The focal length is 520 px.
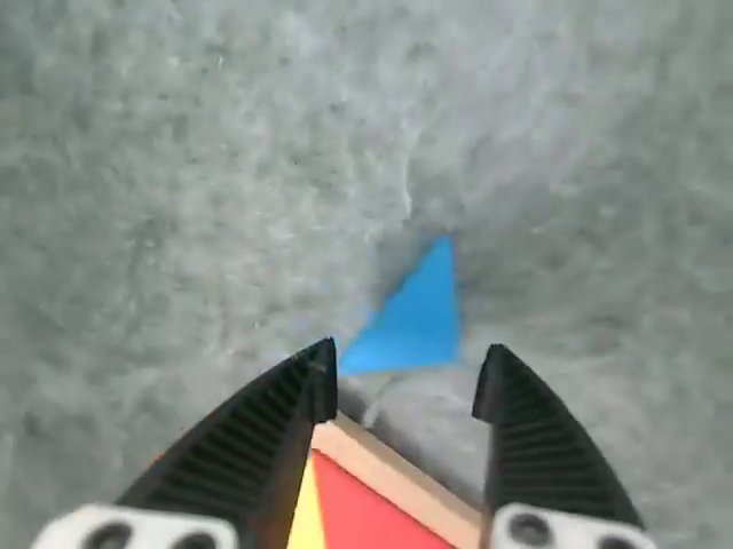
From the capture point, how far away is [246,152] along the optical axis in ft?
0.491

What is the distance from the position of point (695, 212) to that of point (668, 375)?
4.9 cm

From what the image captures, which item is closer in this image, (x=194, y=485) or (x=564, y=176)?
(x=194, y=485)

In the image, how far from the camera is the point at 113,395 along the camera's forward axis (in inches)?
6.69

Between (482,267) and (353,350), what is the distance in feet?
0.151

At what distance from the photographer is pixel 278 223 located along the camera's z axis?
0.155 meters

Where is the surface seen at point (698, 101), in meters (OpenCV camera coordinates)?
(0.090, -0.045, 0.138)

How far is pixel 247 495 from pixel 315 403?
3.4 centimetres

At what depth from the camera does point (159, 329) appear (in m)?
0.163

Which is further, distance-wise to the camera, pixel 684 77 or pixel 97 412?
pixel 97 412

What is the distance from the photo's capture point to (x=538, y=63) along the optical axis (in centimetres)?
13.9

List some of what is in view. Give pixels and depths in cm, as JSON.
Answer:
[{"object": "light blue triangle", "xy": [415, 321], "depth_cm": 15.3}]

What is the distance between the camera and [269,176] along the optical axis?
152 millimetres

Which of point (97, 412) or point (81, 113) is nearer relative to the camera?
point (81, 113)

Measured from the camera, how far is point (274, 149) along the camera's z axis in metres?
0.149

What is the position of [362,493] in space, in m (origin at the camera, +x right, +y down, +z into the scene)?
(0.001, 0.069, 0.160)

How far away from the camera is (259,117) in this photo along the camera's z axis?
5.79 inches

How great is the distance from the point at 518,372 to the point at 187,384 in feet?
0.347
